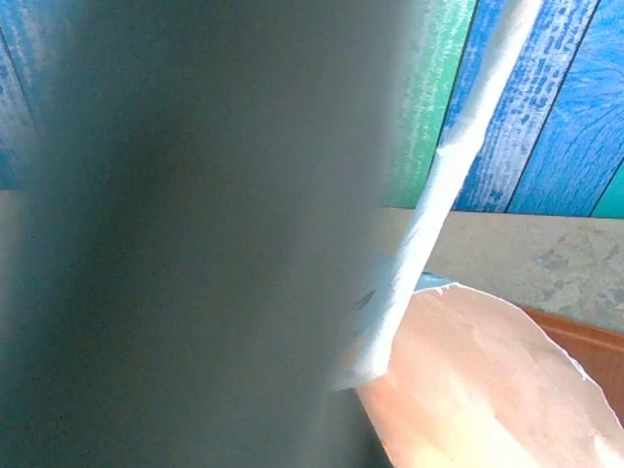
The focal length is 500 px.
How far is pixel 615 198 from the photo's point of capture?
0.53 metres

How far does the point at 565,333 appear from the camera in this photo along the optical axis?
0.42 meters

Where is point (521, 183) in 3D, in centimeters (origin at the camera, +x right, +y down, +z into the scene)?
(21.7, -5.3, 51.5)

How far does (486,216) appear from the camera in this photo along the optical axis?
0.52 m

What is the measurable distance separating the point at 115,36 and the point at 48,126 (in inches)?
5.14

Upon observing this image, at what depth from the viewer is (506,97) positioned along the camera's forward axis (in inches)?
17.54

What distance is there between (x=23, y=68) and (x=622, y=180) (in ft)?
1.91

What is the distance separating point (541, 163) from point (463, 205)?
86 millimetres

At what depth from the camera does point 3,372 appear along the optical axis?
1.218ft

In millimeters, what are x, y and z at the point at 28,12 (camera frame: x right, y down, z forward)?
(-224, -176, 394)

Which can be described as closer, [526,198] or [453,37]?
[453,37]

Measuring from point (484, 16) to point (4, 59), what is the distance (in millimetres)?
400

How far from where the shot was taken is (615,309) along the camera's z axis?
44.5 cm

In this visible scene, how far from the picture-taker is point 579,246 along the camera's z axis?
1.622 ft

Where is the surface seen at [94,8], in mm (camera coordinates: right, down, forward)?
(-171, -178, 391)

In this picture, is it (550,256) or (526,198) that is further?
(526,198)

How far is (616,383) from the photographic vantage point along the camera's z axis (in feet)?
1.28

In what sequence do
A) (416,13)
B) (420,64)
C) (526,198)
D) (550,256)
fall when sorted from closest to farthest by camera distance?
1. (416,13)
2. (420,64)
3. (550,256)
4. (526,198)

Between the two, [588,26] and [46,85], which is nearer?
[588,26]

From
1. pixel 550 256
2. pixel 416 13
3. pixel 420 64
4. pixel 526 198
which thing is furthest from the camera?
pixel 526 198

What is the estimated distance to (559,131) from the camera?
0.47 meters

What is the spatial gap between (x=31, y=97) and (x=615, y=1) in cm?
49.8
